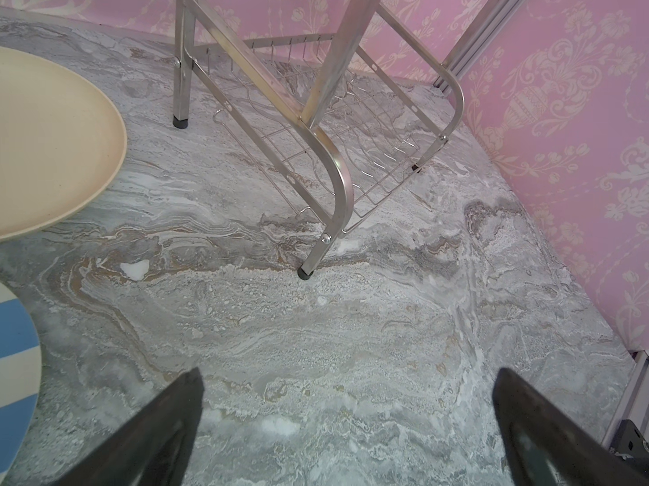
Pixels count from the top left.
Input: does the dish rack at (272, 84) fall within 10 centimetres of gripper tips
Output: no
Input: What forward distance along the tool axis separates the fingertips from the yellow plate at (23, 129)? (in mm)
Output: approximately 225 millimetres
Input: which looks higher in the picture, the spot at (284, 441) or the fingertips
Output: the fingertips
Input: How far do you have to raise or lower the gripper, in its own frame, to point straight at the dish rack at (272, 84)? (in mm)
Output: up 66 millimetres
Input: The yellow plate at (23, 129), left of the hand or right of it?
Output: left
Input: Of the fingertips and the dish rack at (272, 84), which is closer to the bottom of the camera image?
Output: the fingertips
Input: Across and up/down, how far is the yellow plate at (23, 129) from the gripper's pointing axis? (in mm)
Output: left 299 millimetres, up 29 millimetres
